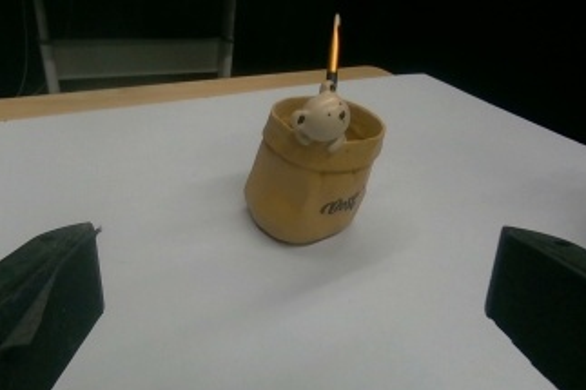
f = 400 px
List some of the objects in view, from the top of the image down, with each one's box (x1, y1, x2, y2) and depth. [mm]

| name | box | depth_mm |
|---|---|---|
| orange pencil | [327, 15, 341, 91] | 273 |
| tan pen holder cup | [245, 96, 385, 245] | 242 |

